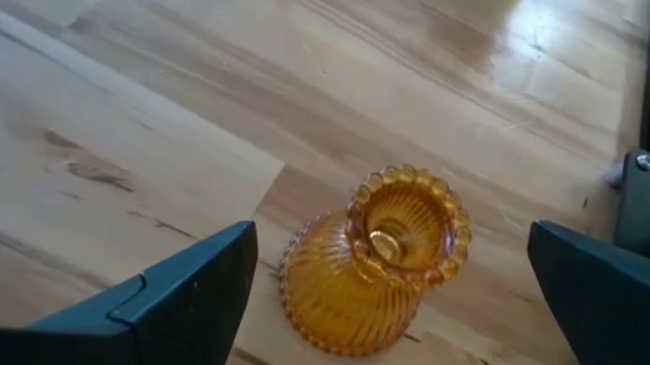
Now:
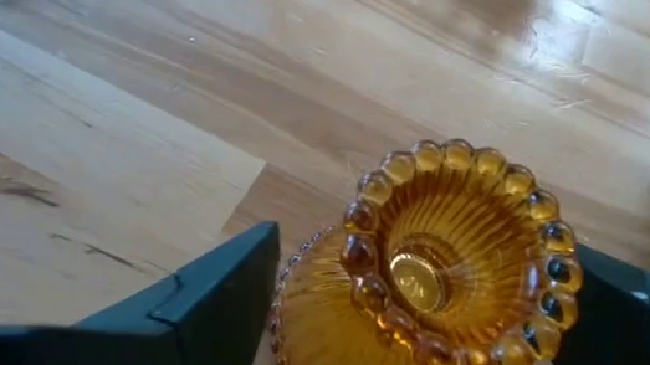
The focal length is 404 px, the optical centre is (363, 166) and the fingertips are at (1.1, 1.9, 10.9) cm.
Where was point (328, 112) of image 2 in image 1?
[331, 124]
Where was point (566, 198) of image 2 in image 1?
[505, 195]
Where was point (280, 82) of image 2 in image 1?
[294, 99]
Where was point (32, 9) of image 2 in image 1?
[97, 33]
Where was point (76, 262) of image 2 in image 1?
[151, 233]
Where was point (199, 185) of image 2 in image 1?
[236, 178]
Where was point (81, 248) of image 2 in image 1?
[152, 223]
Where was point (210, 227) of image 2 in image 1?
[246, 210]
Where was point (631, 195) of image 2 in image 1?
[554, 194]
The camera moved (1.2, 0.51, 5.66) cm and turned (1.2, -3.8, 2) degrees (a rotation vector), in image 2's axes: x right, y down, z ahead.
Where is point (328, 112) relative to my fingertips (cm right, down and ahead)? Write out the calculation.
Same point in image 1: (331, 124)
Lens distortion: small
With the camera's turn undone = (331, 124) rotated by (-1.2, 3.8, -2) degrees = (357, 133)
Shift in x = 357 - 328 = 29 px
Pixels from centre = 357 - 363 = -6 px
Depth = (focal length * move right - pixels from centre * move ahead) / shift = (404 * 1.2 - (-6) * 5.66) / 29 = (484.8 - (-33.96)) / 29 = 518.76 / 29 = 17.9 cm
Right of the camera = (x - centre x) * depth / focal length = (328 - 363) * 17.9 / 404 = -1.6 cm
Down from the camera = (y - centre y) * depth / focal length = (112 - 166) * 17.9 / 404 = -2.4 cm
From the fingertips = (right, down, depth) - fingertips = (-1.6, -2.4, 17.9) - (1.1, 1.9, 10.9) = (-2.7, -4.3, 7.0) cm
Between the fingers? no
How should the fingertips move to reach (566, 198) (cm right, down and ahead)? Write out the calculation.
Same point in image 1: (505, 195)
Lens distortion: small
With the camera's turn undone = (505, 195) rotated by (-1.2, 3.8, -2) degrees = (537, 199)
Shift in x = 537 - 566 = -29 px
Pixels from centre = 537 - 363 = 174 px
Depth = (focal length * move right - pixels from centre * move ahead) / shift = (404 * 1.2 - 174 * 5.66) / (-29) = (484.8 - 984.84) / (-29) = -500.04 / (-29) = 17.2 cm
Right of the camera = (x - centre x) * depth / focal length = (566 - 363) * 17.2 / 404 = 8.6 cm
Down from the camera = (y - centre y) * depth / focal length = (198 - 166) * 17.2 / 404 = 1.4 cm
From the fingertips = (right, down, depth) - fingertips = (8.6, 1.4, 17.2) - (1.1, 1.9, 10.9) = (7.5, -0.5, 6.3) cm
Between the fingers? no
